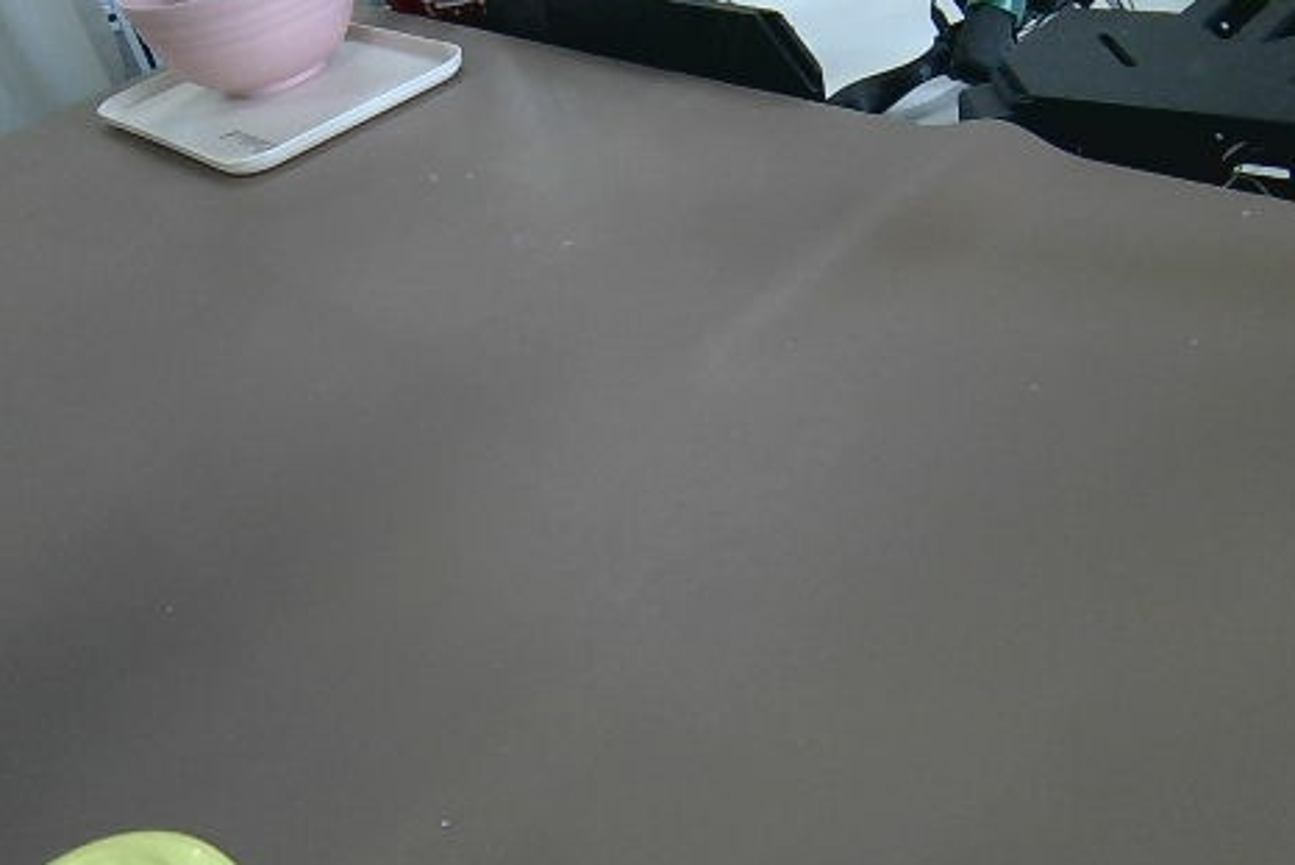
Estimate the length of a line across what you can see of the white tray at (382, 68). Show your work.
Actual size ≈ 26.5 cm
Edge pixels: (144, 137), (460, 61)
Apparent size = sqrt((460 - 144)^2 + (137 - 61)^2) = 325 px
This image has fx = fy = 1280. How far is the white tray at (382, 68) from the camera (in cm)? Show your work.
Depth = focal length * actual size / apparent size = 1280 * 26.5 / 325 = 104.4 cm
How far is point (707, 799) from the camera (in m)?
0.407
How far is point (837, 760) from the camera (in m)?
0.407
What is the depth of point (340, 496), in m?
0.588
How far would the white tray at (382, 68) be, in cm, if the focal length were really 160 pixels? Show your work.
Depth = focal length * actual size / apparent size = 160 * 26.5 / 325 = 13.0 cm
